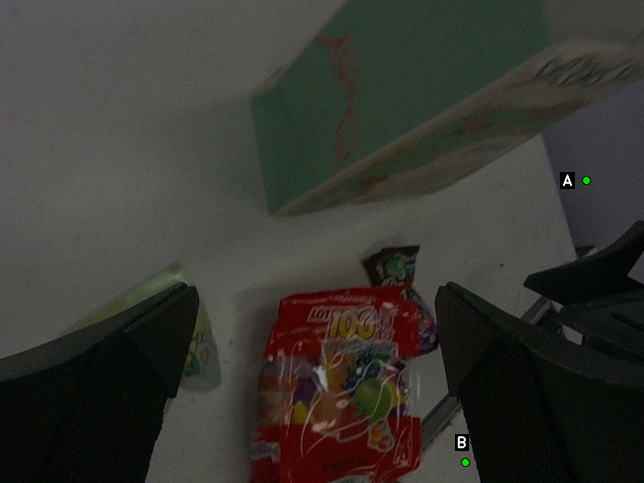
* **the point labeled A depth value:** 70.2 centimeters
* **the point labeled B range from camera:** 47.6 centimeters
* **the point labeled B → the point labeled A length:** 52.1 centimeters
